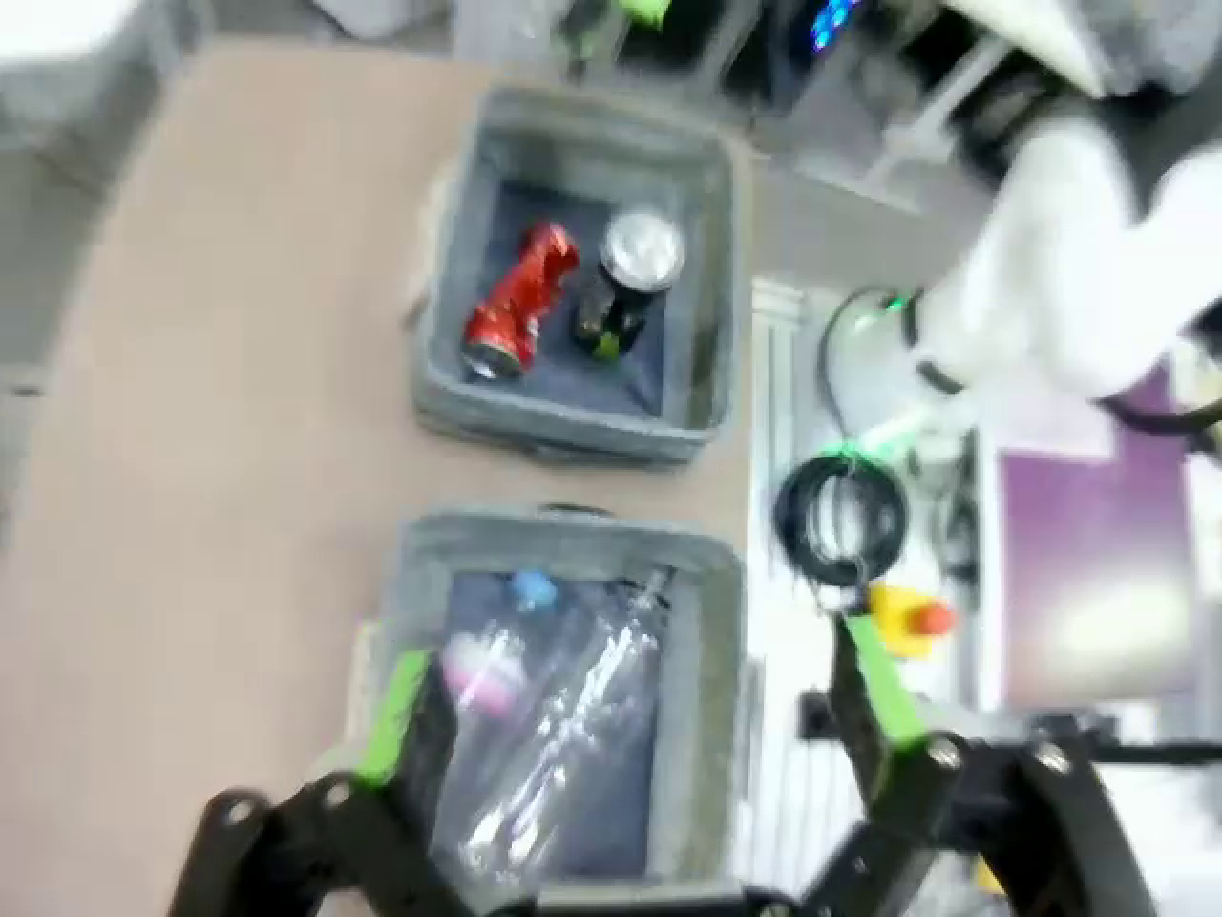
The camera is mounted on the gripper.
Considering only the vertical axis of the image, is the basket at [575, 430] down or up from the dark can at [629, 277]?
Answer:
down
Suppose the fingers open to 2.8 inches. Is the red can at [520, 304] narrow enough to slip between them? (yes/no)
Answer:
yes
